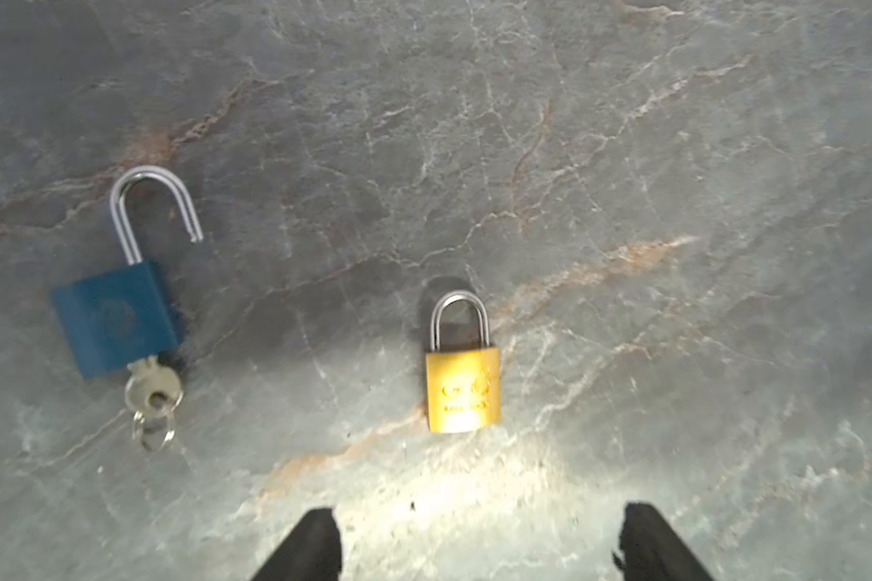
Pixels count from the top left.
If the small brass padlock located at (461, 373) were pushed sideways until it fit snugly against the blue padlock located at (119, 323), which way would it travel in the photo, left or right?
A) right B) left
B) left

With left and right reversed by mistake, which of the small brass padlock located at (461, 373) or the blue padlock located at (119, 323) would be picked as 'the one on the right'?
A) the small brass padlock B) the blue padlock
B) the blue padlock

